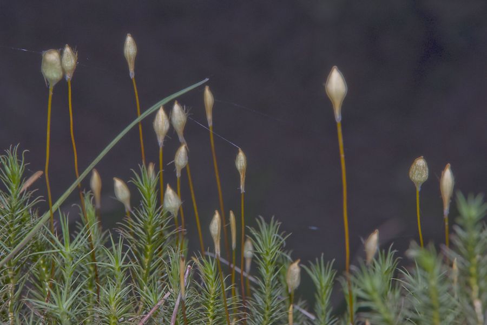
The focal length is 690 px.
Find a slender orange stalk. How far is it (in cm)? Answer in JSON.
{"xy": [79, 188], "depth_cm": 14.2}
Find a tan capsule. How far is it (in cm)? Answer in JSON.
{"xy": [336, 91], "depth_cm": 11.5}
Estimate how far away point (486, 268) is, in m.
0.099
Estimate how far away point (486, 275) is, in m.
0.099
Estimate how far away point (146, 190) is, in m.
0.141
